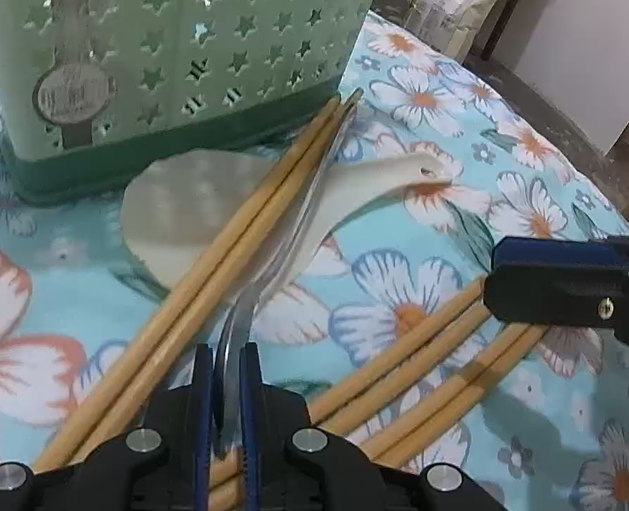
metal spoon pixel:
280,254
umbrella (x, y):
No umbrella in view.
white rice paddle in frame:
YES.
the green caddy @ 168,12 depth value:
0.12 meters.
